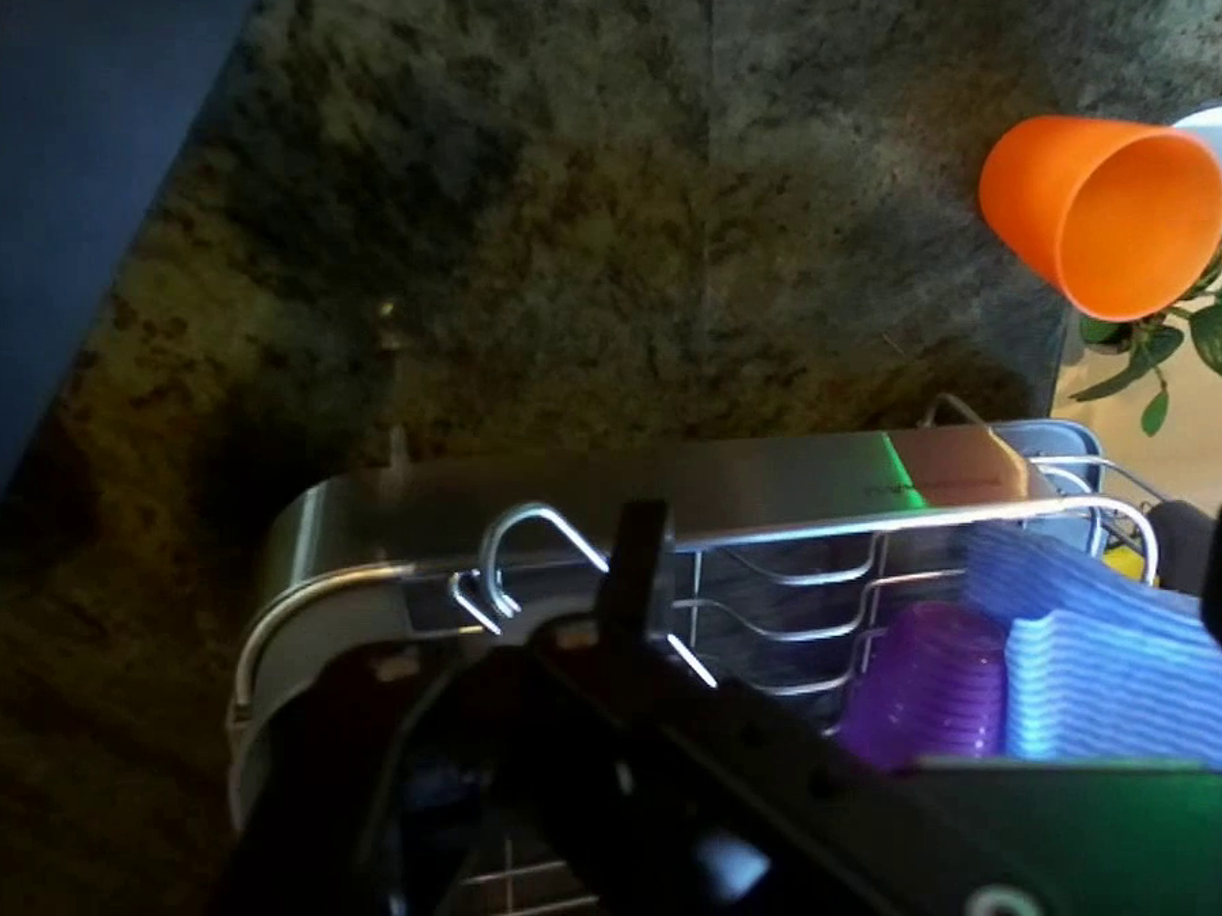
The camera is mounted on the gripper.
1. A guess about which side of the purple cup at x=924, y=710 the plant is on turned out correct. Which side was guessed, right or left?
right
2. Moving leftward in the image from the purple cup at x=924, y=710, is the gripper heading away from or toward the orange cup at x=1118, y=234?
away from
3. Which side, right or left, should the arm veer to deliberately nudge the plant?
right
4. Suppose a depth sensor read the plant as exactly as far away as the orange cup at x=1118, y=234, and the reading for the orange cup at x=1118, y=234 was accurate. Was the reading for the plant too low or too high?
too low
5. Someone says the orange cup at x=1118, y=234 is farther from the camera than the plant. Are they right?
no
